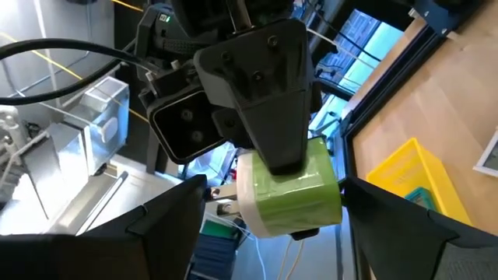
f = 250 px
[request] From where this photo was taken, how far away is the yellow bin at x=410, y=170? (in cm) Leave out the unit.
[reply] 41.1
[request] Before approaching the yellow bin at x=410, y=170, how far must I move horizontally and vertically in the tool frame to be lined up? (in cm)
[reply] right: 25.1; down: 12.8
